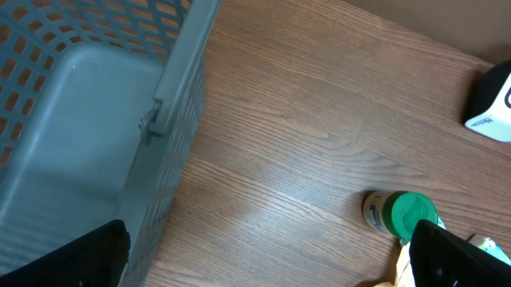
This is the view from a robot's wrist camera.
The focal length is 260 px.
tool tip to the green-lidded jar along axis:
0.16 m
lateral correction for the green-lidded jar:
Right
